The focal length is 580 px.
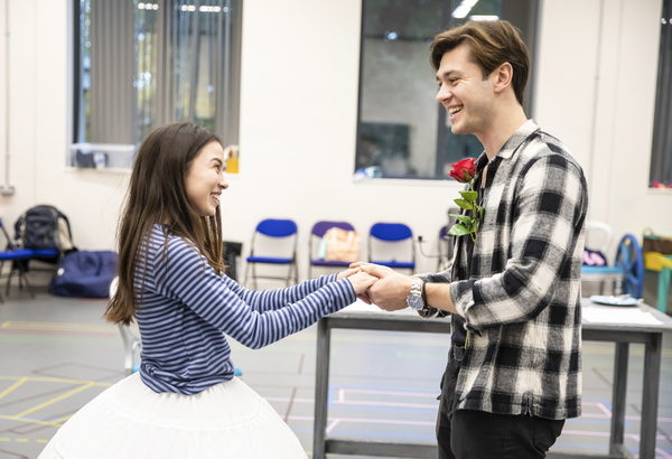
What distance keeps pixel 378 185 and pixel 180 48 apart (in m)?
2.89

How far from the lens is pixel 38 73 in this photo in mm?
6789

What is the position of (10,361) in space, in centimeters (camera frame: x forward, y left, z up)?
(397, 223, -90)

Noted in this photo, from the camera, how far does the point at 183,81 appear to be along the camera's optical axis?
700cm

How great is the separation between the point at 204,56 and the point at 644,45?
509cm

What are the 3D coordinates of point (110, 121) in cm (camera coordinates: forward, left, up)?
(705, 274, 131)

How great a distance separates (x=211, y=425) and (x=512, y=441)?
2.27ft

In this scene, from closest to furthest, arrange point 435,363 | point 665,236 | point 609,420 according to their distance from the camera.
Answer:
1. point 609,420
2. point 435,363
3. point 665,236

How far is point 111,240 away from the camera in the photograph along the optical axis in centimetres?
688

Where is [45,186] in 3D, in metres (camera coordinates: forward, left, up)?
(6.86, 3.43, 0.51)

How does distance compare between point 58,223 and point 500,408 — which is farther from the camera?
point 58,223

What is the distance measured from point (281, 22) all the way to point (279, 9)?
15cm

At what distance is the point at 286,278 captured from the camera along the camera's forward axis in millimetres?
6664

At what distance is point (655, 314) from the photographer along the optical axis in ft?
8.14

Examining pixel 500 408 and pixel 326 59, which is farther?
pixel 326 59

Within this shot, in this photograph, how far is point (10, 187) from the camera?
6.78 metres

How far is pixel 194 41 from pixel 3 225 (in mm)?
3111

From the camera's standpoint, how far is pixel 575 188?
1.25 metres

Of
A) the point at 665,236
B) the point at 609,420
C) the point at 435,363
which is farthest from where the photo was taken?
the point at 665,236

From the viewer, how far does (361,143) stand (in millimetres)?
7238

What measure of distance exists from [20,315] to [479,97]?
522 cm

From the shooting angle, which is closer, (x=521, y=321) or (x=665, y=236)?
(x=521, y=321)

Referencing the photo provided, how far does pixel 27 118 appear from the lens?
22.4 ft
